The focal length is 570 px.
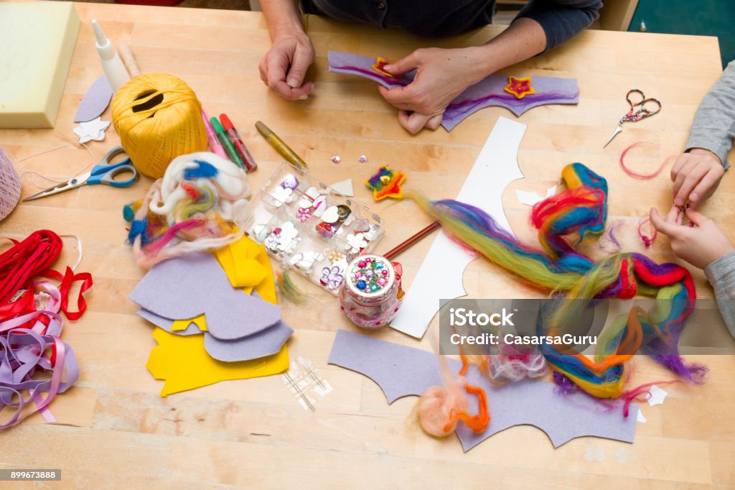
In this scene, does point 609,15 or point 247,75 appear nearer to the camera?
point 247,75

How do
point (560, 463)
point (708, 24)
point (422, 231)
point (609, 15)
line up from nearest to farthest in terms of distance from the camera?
point (560, 463)
point (422, 231)
point (609, 15)
point (708, 24)

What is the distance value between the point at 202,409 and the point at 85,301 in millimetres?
302

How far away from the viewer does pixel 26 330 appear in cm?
96

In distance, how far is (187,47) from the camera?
127 centimetres

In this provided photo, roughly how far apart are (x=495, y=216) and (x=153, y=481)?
29.3 inches

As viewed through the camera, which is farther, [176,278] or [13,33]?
[13,33]

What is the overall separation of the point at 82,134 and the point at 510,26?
0.93 metres

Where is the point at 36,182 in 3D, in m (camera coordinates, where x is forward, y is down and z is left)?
(1.13, -0.12, 0.66)

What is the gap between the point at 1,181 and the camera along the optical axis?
103cm

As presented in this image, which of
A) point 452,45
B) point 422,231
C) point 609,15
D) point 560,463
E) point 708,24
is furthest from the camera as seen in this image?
point 708,24

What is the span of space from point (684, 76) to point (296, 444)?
3.61 ft

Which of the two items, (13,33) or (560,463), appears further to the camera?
(13,33)

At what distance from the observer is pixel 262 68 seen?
46.1 inches

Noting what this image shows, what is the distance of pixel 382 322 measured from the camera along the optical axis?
978 mm

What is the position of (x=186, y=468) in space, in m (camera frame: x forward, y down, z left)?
(0.89, 0.35, 0.28)

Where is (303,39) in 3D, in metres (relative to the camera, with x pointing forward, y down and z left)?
(1.22, -0.44, 0.14)

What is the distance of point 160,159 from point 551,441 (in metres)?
0.84

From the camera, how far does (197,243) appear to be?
102 cm

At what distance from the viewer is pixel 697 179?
3.47 feet

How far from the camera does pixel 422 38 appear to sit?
129 cm

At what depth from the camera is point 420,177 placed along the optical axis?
113 centimetres

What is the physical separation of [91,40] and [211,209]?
1.90 feet
